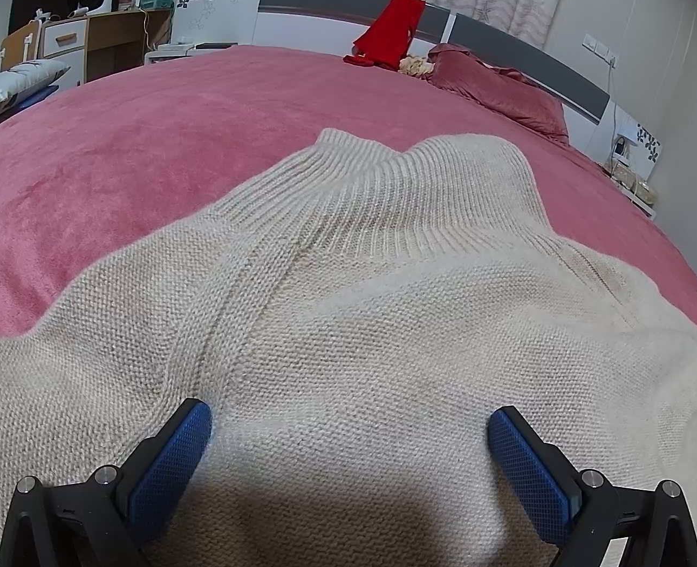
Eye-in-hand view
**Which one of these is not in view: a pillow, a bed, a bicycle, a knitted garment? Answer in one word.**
Bicycle

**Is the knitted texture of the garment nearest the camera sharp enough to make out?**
Yes, it's clearly visible

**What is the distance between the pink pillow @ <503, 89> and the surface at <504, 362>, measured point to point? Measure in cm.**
142.7 centimeters

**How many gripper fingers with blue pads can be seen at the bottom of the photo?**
Two

